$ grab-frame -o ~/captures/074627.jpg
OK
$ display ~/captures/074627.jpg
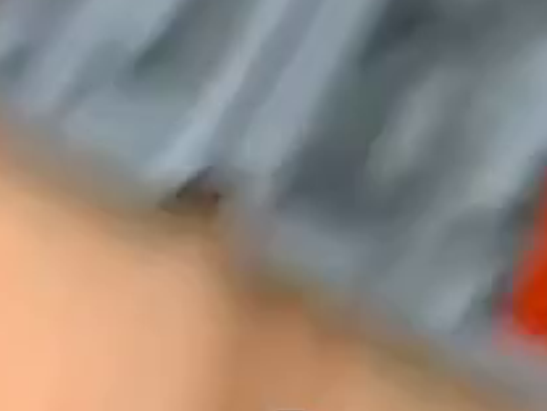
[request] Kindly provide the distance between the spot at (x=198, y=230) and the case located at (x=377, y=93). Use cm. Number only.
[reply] 5.3
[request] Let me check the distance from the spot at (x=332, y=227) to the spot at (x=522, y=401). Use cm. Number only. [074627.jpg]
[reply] 6.5
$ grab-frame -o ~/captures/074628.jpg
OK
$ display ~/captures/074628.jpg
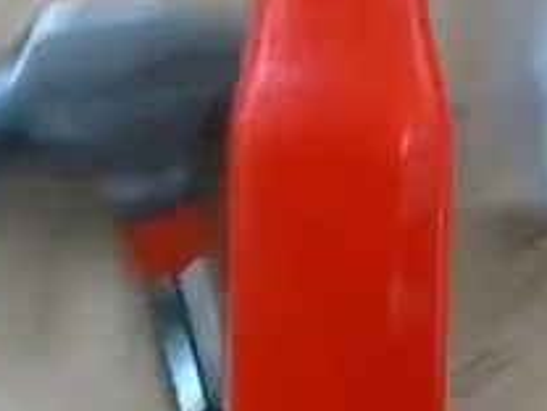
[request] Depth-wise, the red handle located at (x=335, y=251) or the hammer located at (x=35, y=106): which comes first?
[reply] red handle
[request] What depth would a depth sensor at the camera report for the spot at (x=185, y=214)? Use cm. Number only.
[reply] 11.3
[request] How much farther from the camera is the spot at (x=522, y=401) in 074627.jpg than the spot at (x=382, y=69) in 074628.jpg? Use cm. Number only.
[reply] 13.1
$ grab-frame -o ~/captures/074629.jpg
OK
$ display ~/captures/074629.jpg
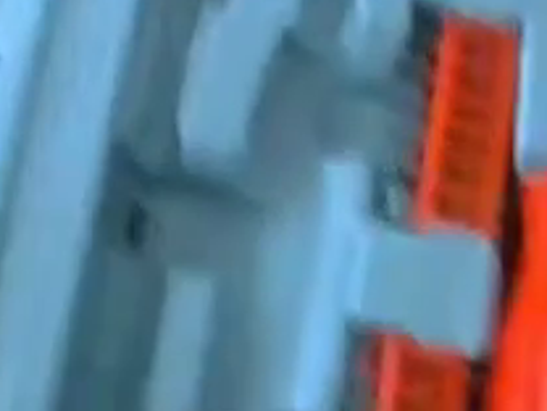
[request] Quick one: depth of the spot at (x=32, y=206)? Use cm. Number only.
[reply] 16.6
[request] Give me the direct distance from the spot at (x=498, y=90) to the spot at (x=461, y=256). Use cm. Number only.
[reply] 4.0
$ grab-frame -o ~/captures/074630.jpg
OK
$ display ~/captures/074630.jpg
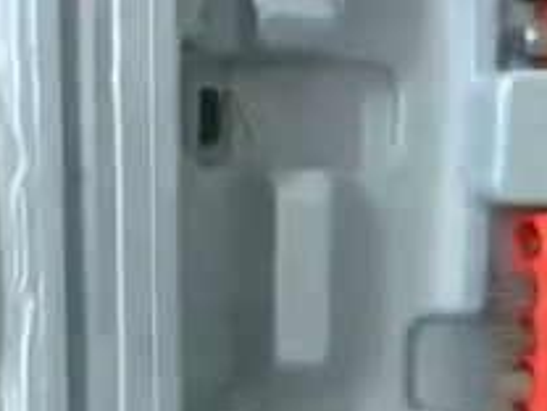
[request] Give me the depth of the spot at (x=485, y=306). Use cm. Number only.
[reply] 14.4
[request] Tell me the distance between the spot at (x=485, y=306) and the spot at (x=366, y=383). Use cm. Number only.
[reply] 2.4
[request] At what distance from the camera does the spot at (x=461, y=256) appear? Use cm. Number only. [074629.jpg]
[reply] 18.0
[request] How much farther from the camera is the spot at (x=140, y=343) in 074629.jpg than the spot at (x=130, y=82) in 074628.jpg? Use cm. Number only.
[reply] 6.0
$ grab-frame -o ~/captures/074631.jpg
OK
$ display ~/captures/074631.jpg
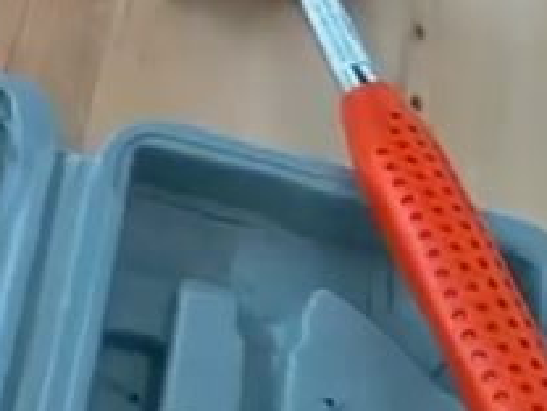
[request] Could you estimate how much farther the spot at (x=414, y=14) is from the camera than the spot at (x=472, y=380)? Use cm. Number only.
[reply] 11.0
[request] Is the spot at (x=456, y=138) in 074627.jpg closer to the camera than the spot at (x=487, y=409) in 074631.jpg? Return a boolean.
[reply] False
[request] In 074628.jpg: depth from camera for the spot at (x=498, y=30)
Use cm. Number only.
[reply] 12.2
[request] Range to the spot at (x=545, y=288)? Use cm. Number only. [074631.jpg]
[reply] 21.1
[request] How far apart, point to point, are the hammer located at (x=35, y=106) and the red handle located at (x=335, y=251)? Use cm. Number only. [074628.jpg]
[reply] 5.2
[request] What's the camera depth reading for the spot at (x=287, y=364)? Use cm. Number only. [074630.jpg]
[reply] 13.8
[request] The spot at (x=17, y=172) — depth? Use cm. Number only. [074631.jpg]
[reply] 18.1
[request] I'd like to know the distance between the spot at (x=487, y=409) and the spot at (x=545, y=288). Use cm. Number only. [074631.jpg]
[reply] 6.1
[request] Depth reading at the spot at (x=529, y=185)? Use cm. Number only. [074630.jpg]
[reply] 14.1
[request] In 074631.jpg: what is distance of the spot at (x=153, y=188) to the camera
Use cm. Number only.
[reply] 19.9
